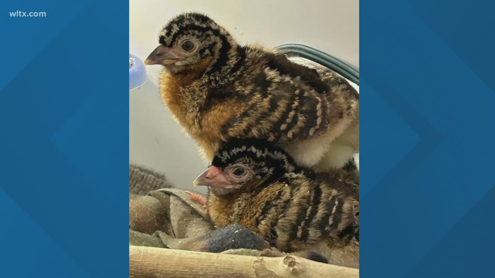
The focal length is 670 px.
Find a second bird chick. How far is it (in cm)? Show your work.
Location: (285, 200)
Opposite edges: (209, 167), (358, 234)
Size in the image = √((358 - 209)² + (234 - 167)²) = 163 px
Physical size ≈ 10.7 cm
Distance from the camera = focal length · physical size / size in the image = 670 · 10.7 / 163 = 44.0 cm
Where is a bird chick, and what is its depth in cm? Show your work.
Location: (253, 95)
Opposite edges: (152, 52), (357, 140)
Size in the image = √((357 - 152)² + (140 - 52)²) = 223 px
Physical size ≈ 14.8 cm
Distance from the camera = focal length · physical size / size in the image = 670 · 14.8 / 223 = 44.5 cm
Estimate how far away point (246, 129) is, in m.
0.439
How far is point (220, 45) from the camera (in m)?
0.448
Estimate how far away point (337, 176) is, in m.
0.443
